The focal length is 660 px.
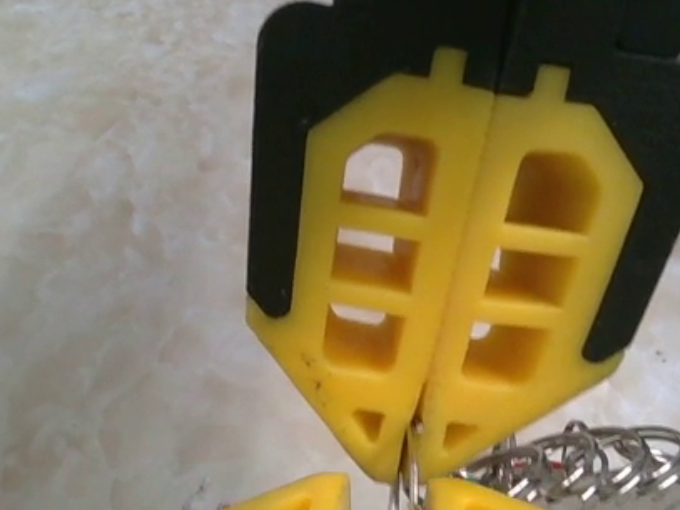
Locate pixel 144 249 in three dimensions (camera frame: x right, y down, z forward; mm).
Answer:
(-93, -2, 322)

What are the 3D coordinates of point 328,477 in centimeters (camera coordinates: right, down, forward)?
(-0.1, 2.9, 8.7)

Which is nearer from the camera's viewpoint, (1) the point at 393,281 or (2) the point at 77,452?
(1) the point at 393,281

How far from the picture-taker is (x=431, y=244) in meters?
0.080

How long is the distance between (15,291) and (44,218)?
0.049 metres

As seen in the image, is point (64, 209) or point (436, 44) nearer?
point (436, 44)

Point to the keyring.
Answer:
[614, 467]

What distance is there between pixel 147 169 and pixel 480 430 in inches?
12.14

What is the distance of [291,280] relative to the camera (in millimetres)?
84

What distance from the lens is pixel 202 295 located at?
30.2 centimetres

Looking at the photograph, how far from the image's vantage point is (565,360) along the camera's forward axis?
0.283ft

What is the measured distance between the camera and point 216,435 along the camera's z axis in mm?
252

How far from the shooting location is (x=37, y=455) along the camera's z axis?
0.248 meters

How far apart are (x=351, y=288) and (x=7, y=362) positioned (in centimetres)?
24.1

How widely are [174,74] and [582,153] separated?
1.317 ft

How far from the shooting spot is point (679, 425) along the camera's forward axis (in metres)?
0.250

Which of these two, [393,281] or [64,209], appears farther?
[64,209]

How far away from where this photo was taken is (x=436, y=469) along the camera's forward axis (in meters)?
0.096
